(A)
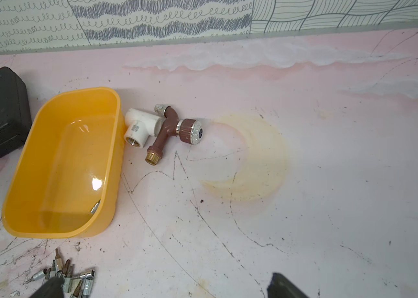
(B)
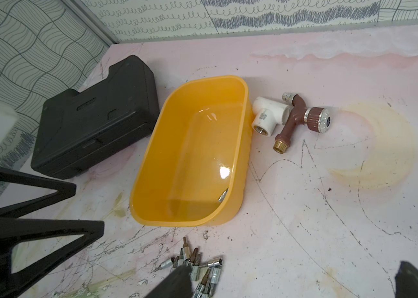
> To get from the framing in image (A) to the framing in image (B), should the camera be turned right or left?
left
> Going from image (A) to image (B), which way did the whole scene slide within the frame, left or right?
right
